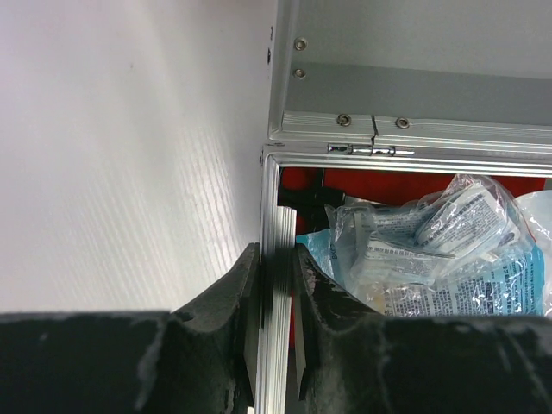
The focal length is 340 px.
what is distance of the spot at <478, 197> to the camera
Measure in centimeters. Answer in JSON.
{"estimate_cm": 18.7}

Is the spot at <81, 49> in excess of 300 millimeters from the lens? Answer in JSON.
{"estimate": false}

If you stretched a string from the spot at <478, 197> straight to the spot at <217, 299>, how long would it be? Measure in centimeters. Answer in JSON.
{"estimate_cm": 16.5}

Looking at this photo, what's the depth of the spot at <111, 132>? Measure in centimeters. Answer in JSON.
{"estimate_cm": 22.3}

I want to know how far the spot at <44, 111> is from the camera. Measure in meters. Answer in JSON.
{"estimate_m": 0.218}

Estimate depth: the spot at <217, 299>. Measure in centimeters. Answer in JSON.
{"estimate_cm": 8.5}

